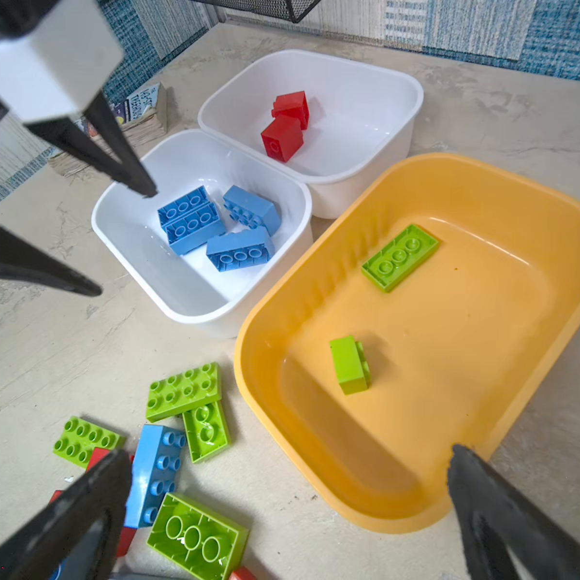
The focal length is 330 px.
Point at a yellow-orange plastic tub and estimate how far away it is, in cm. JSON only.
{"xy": [484, 310], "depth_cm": 26.2}
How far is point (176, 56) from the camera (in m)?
0.735
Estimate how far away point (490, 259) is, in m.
0.280
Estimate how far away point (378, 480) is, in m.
0.227
